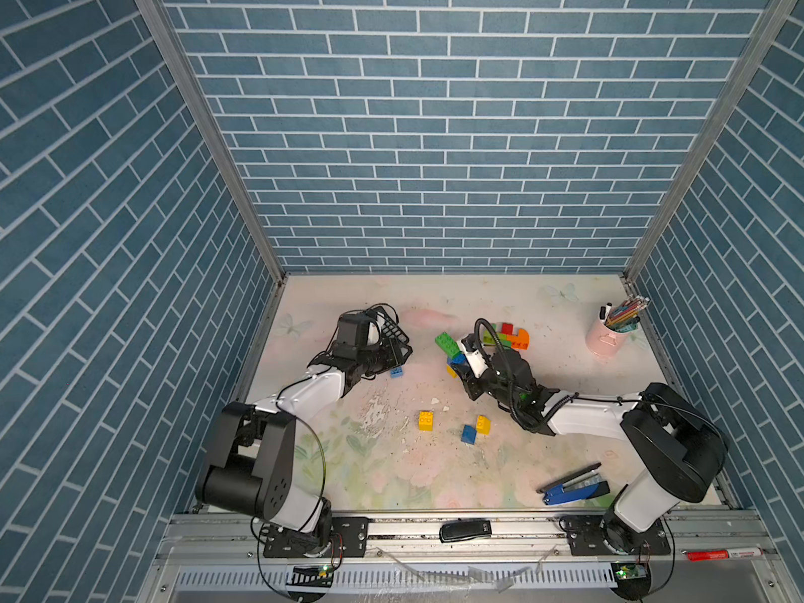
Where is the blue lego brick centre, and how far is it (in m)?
(469, 434), 0.873 m
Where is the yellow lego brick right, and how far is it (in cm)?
(483, 426), 89.1 cm
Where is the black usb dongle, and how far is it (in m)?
(471, 528), 0.733 m
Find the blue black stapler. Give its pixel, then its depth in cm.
(574, 488), 79.6 cm
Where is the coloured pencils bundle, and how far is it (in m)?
(623, 318), 0.968 m
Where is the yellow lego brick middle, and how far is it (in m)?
(425, 422), 0.876 m
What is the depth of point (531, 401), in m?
0.699
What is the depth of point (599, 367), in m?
1.021
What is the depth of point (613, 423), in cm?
52.8
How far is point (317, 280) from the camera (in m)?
1.228
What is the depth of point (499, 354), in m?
0.723
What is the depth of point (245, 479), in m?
0.439
